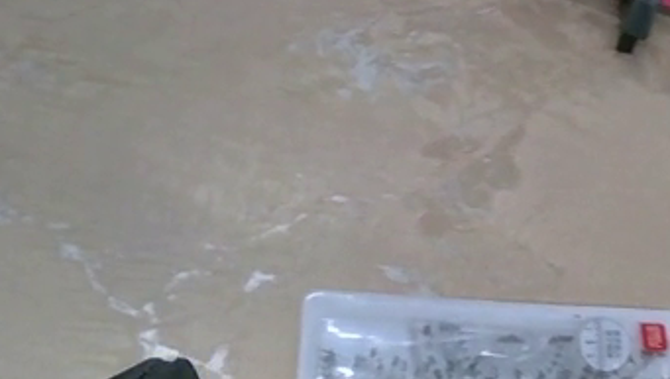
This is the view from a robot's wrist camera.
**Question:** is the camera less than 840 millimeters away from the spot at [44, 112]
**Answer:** yes

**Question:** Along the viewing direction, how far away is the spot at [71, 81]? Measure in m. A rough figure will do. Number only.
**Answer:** 0.40

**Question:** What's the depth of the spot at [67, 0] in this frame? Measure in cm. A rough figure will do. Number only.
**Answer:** 42

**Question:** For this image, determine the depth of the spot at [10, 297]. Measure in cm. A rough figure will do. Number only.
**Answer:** 36

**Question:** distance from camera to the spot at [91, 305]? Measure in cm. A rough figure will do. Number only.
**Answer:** 36

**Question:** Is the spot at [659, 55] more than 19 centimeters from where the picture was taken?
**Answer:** yes

